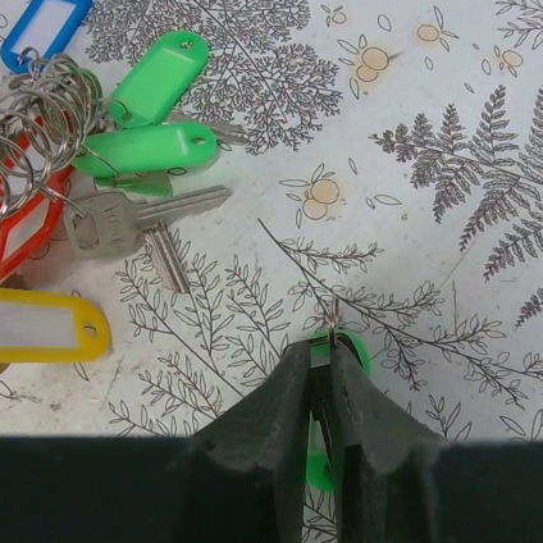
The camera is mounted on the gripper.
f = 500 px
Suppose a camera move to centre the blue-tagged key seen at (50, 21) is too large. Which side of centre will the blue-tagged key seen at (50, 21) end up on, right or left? right
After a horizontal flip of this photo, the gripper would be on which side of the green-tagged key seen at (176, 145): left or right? left
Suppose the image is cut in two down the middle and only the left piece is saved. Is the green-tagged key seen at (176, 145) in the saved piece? yes
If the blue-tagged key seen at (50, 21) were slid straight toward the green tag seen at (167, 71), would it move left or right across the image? right
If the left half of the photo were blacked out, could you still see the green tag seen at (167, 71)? no
